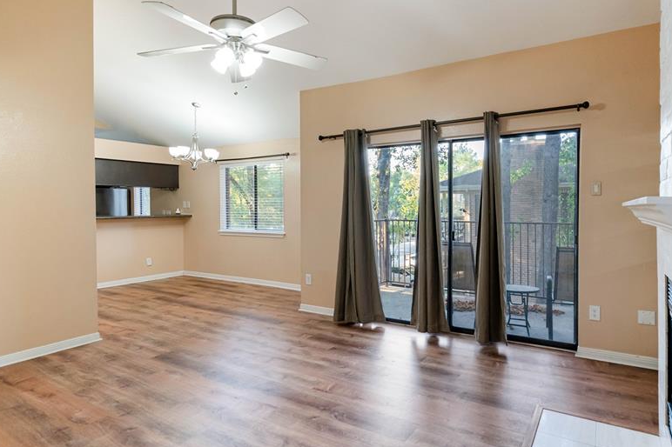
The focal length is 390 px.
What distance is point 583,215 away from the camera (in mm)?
3086

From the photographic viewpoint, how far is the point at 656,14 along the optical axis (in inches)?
103

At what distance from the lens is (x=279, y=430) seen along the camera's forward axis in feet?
7.44

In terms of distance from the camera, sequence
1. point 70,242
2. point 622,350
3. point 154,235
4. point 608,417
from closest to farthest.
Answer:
point 608,417, point 622,350, point 70,242, point 154,235

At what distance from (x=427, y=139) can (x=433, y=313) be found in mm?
1708

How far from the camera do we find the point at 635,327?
292 centimetres

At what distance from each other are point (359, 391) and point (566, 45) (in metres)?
3.20

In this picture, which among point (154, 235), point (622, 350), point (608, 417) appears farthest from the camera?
point (154, 235)

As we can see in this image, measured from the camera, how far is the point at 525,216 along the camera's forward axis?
3.45 metres

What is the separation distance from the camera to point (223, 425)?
235 centimetres

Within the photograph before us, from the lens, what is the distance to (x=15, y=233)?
338cm

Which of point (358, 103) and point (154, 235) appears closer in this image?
point (358, 103)

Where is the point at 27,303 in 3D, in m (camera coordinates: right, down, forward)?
(-2.55, 0.66, 3.46)

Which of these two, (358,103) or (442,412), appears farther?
(358,103)

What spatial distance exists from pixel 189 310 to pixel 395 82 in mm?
3687

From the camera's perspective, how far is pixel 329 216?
4.58 m

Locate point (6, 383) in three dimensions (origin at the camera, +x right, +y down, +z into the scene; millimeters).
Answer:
(-2368, 1151, 3041)

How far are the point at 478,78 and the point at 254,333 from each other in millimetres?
3325

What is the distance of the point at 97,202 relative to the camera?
642cm

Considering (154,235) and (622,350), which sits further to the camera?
(154,235)

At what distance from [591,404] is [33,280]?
435 cm

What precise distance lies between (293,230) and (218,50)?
386 cm

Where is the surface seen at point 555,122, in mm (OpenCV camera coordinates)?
(1898, -874, 3173)
